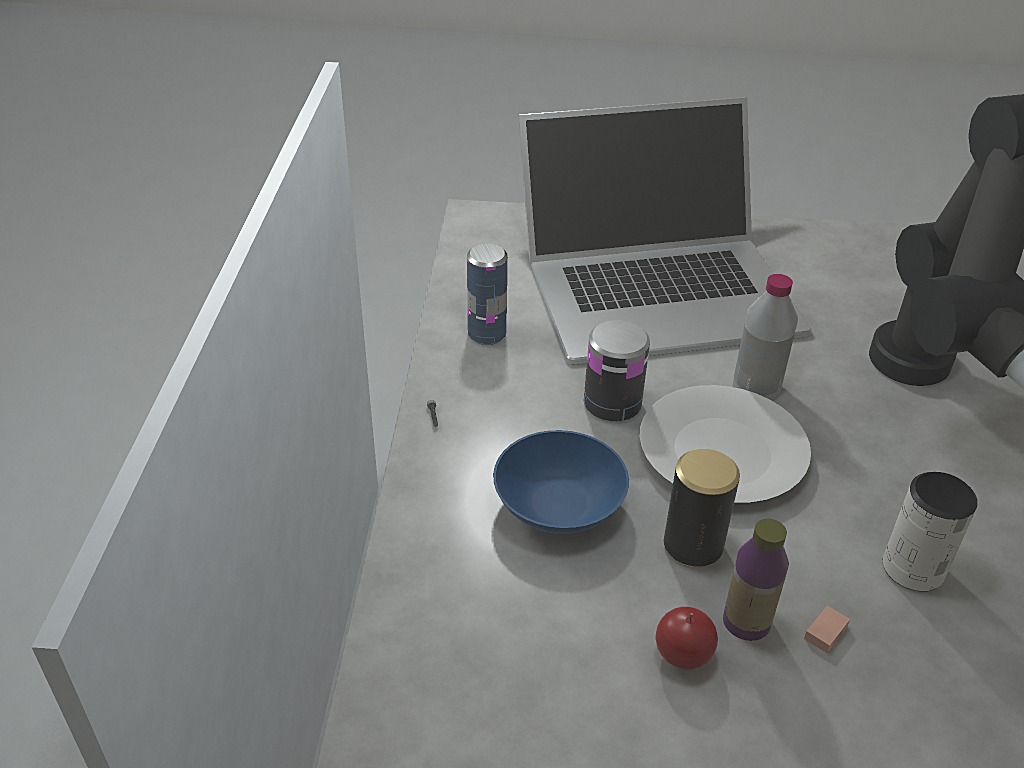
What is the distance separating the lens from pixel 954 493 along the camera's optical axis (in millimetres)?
1065

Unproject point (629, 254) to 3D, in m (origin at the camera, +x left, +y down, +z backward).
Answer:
(-0.177, -0.195, -1.585)

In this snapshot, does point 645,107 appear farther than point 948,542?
Yes

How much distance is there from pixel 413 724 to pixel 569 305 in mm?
677

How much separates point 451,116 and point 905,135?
4.907ft

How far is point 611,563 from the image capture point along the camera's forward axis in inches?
45.06

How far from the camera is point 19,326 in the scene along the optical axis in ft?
8.505

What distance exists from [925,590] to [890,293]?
56.3cm

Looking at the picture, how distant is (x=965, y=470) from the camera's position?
126.4cm

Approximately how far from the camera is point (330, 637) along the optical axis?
179.9 cm

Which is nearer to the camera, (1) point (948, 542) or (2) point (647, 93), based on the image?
(1) point (948, 542)

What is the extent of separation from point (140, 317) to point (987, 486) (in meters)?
2.056

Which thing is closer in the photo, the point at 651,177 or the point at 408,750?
the point at 408,750

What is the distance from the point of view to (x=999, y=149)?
3.667 ft

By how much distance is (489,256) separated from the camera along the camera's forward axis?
1355 millimetres

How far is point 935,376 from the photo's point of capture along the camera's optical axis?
4.492ft

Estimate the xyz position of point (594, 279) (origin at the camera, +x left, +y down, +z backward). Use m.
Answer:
(-0.120, -0.152, -1.532)
